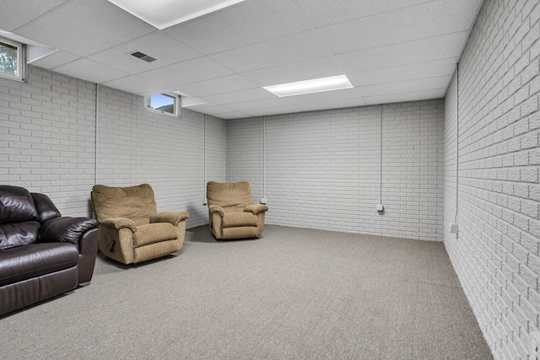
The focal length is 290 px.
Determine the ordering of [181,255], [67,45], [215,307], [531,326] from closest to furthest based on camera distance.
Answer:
[531,326] → [215,307] → [67,45] → [181,255]

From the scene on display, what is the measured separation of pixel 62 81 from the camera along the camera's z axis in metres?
4.00

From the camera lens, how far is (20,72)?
360 centimetres

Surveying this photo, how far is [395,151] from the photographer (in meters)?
5.46

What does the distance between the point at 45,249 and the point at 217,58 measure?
2618mm

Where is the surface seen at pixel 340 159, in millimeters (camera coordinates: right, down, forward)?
(1440, -414, 5977)

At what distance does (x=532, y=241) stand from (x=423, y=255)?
3164 mm

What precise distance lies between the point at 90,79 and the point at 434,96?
213 inches

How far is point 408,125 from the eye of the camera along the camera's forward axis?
5.34 meters

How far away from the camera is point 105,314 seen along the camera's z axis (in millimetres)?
2420

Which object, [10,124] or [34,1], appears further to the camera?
[10,124]

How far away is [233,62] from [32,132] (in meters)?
2.69

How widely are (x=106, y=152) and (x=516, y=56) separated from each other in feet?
16.1

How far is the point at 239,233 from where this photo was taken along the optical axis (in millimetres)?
5027

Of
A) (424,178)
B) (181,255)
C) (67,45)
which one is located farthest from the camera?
(424,178)

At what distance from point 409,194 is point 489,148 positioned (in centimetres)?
351

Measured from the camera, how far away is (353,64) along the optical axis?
356 centimetres

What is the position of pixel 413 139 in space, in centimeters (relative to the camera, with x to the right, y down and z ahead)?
(261, -74, 531)

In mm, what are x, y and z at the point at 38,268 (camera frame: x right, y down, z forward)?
(-2031, 777, 2564)

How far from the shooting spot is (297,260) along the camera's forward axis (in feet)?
12.9

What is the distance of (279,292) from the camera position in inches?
113

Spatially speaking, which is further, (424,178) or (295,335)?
(424,178)

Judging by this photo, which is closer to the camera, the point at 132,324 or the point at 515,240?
the point at 515,240
